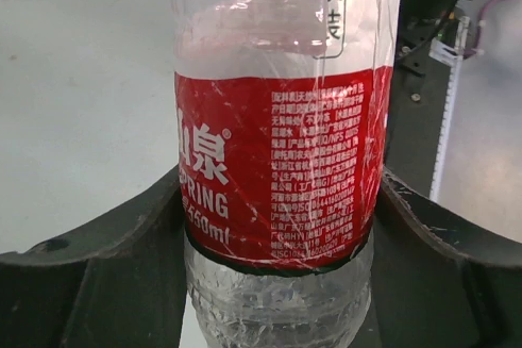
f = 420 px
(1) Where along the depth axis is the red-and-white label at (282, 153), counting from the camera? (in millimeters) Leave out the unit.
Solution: 84
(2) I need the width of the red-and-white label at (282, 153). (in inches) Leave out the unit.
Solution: 1.9
